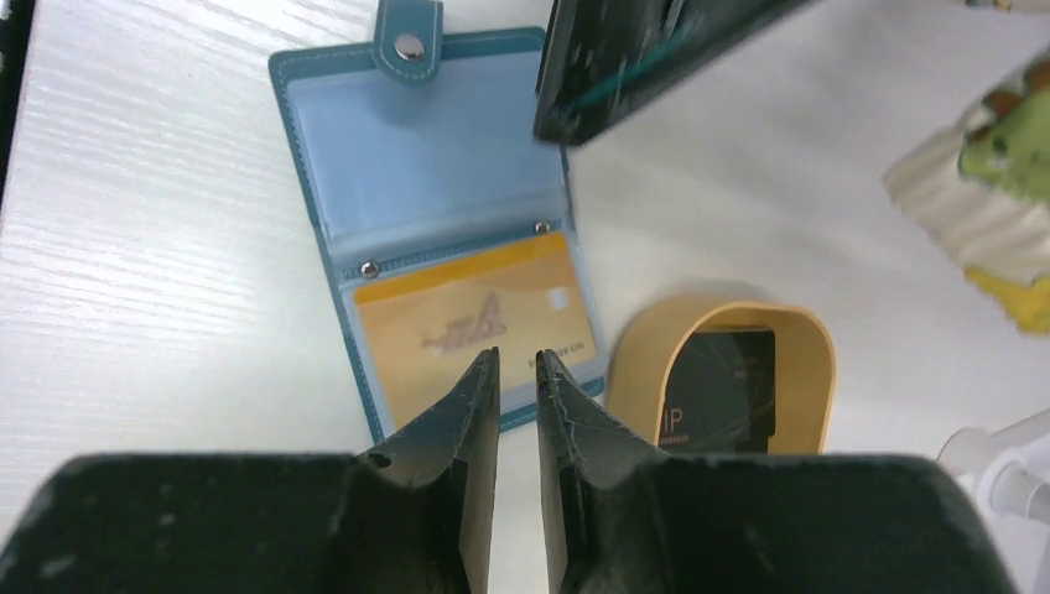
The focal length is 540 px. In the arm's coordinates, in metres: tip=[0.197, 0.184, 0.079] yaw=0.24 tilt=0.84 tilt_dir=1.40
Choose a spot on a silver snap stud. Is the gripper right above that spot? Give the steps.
Silver snap stud: at (410, 50)
Where the gripper would land: (458, 325)
Offset right in the picture: about -0.019 m
Offset up in the picture: about 0.090 m
Picture right, in the arm's axes = (cos(yaw), sin(yaw)) = (cos(0.24), sin(0.24)) = (0.971, 0.238)
Picture up, in the arm's axes = (-sin(yaw), cos(yaw)) = (-0.238, 0.971)
Move = offset right * picture right + offset up * picture up = -0.019 * (0.971, 0.238) + 0.090 * (-0.238, 0.971) = (-0.040, 0.083) m
Goal = tip + move = (0.197, 0.184) + (-0.040, 0.083) = (0.157, 0.267) m
Length of the move = sqrt((-0.040)^2 + 0.083^2) = 0.092 m
Lined up (within 0.02 m)? 0.092 >= 0.02, so no
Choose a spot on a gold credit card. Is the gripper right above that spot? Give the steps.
Gold credit card: at (497, 297)
Where the gripper would land: (458, 325)
Offset right in the picture: about 0.016 m
Offset up in the picture: about 0.010 m
Picture right, in the arm's axes = (cos(yaw), sin(yaw)) = (cos(0.24), sin(0.24)) = (0.971, 0.238)
Picture up, in the arm's axes = (-sin(yaw), cos(yaw)) = (-0.238, 0.971)
Move = offset right * picture right + offset up * picture up = 0.016 * (0.971, 0.238) + 0.010 * (-0.238, 0.971) = (0.013, 0.014) m
Goal = tip + move = (0.197, 0.184) + (0.013, 0.014) = (0.210, 0.198) m
Length of the move = sqrt(0.013^2 + 0.014^2) = 0.019 m
Lined up (within 0.02 m)? 0.019 < 0.02, so yes
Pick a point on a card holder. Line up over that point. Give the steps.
Card holder: at (435, 186)
Where the gripper would land: (458, 325)
Offset right in the picture: about -0.003 m
Offset up in the picture: about 0.052 m
Picture right, in the arm's axes = (cos(yaw), sin(yaw)) = (cos(0.24), sin(0.24)) = (0.971, 0.238)
Picture up, in the arm's axes = (-sin(yaw), cos(yaw)) = (-0.238, 0.971)
Move = offset right * picture right + offset up * picture up = -0.003 * (0.971, 0.238) + 0.052 * (-0.238, 0.971) = (-0.015, 0.050) m
Goal = tip + move = (0.197, 0.184) + (-0.015, 0.050) = (0.182, 0.234) m
Length of the move = sqrt((-0.015)^2 + 0.050^2) = 0.052 m
Lined up before moving (within 0.02 m)? 0.052 >= 0.02, so no
